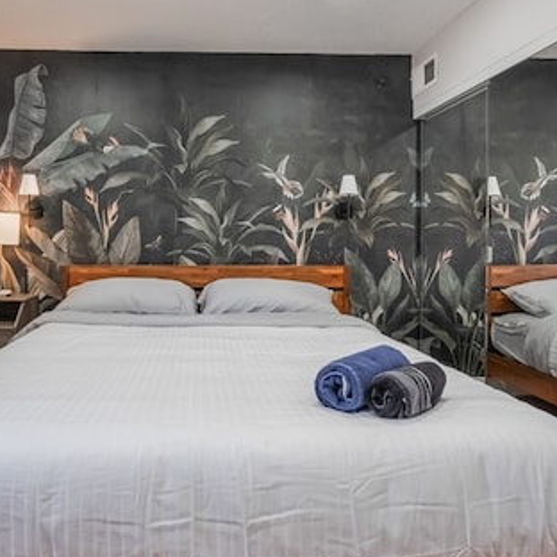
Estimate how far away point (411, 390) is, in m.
1.542
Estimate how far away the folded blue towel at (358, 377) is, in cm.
161.9
